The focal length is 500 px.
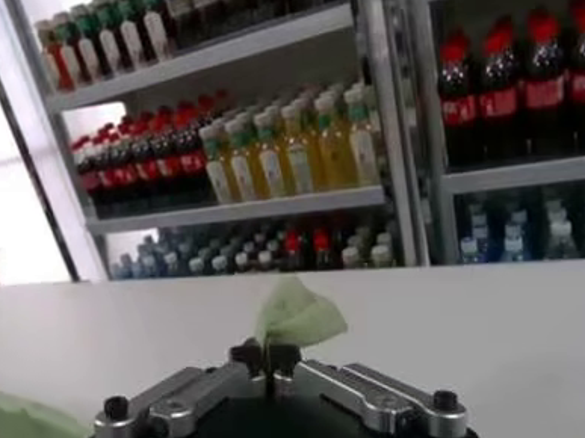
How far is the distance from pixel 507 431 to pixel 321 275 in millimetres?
281

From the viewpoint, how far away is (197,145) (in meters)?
1.22

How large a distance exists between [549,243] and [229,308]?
0.72 metres

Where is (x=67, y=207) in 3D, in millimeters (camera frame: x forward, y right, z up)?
(2345, -1090, 55)

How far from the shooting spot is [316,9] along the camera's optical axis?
1.03 m

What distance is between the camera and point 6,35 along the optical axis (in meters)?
2.10

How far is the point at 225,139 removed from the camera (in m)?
1.21

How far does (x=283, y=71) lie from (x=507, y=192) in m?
0.64

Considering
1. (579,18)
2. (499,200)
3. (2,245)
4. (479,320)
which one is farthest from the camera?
(2,245)

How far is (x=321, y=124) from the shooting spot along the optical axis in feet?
3.58

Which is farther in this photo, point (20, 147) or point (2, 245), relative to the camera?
point (2, 245)

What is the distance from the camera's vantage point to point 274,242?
130.5cm

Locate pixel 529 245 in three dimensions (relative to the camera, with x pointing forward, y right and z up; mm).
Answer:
(1070, 486, -56)

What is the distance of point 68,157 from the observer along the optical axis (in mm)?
2223

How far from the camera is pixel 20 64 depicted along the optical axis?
2.14 m

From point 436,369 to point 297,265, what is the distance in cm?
83.1

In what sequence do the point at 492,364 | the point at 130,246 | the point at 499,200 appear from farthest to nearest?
the point at 130,246 > the point at 499,200 > the point at 492,364

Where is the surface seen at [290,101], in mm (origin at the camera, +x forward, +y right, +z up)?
(1248, -7, 285)

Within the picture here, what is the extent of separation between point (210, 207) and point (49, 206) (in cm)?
49.0

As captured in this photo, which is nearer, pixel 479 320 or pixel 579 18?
pixel 479 320

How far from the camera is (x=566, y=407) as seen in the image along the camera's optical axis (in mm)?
317

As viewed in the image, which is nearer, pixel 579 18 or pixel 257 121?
pixel 579 18

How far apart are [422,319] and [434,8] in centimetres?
90.2
